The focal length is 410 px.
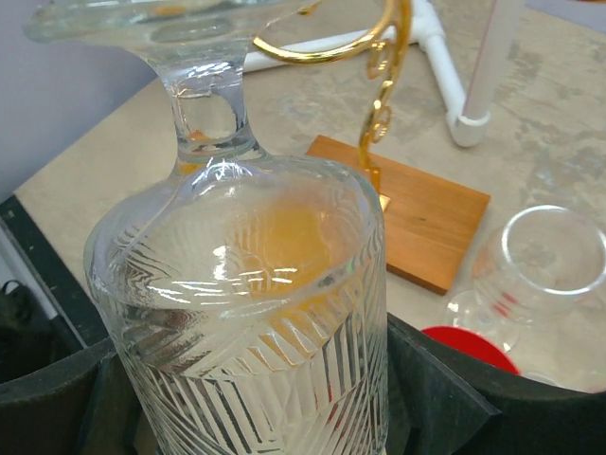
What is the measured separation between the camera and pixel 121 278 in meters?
0.077

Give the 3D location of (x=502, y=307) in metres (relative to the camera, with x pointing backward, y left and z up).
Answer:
(-0.281, -0.132, -0.053)

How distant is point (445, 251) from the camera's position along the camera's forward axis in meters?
0.428

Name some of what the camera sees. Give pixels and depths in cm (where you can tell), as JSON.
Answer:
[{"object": "gold rack", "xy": [387, 66], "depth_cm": 29.7}, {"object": "clear wine glass", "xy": [241, 285]}]

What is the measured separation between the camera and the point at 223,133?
0.080 meters

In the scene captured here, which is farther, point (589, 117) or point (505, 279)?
point (589, 117)

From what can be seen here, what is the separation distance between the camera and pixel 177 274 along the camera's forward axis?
7.4 cm

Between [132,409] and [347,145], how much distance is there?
44.1 centimetres

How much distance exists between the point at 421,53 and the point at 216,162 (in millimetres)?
580

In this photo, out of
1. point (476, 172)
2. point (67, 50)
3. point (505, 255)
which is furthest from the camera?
point (67, 50)

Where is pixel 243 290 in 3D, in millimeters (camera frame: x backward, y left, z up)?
(-72, 10, -11)

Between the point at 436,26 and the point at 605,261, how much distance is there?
431 millimetres

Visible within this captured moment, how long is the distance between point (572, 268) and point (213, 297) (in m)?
0.265

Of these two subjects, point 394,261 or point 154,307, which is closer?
point 154,307

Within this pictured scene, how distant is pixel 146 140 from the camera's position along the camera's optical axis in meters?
0.581

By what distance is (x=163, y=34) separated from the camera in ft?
0.226

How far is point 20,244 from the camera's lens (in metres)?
0.536

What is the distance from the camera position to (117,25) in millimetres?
67
